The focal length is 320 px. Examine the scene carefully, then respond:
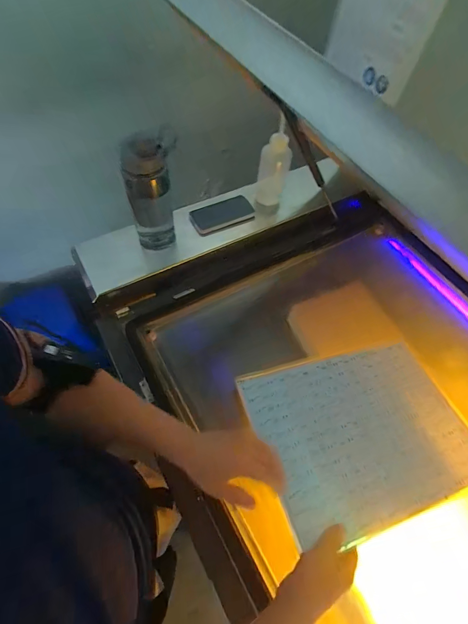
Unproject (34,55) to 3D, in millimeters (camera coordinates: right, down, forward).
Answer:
(-303, -391, 480)

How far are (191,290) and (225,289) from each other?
8.2 centimetres

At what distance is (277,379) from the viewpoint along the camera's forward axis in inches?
24.35

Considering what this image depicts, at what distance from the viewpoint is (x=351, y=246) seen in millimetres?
859

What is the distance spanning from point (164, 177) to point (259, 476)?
1.820 feet

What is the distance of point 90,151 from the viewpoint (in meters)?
0.735

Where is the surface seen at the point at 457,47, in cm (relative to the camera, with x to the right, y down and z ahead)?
(34.3, -40.6, 48.3)

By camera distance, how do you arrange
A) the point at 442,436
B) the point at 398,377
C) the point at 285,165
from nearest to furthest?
1. the point at 442,436
2. the point at 398,377
3. the point at 285,165

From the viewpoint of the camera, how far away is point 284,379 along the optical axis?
62.1 cm

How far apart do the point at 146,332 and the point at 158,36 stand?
495 millimetres

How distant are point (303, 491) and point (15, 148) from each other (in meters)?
0.945

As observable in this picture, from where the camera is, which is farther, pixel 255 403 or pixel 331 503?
pixel 255 403

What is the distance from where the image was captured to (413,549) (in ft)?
2.614

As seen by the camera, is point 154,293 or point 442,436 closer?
point 442,436

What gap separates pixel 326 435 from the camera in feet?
1.836

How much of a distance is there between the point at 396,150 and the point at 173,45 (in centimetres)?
50.9

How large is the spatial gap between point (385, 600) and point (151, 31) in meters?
1.174

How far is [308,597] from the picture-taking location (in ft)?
1.311

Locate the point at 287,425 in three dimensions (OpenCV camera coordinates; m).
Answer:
(0.095, 0.201, 0.560)

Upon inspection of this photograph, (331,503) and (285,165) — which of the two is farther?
(285,165)

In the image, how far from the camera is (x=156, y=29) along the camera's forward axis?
0.352 metres

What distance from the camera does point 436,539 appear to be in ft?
2.579

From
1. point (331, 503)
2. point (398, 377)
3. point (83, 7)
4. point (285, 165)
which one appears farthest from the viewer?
point (285, 165)
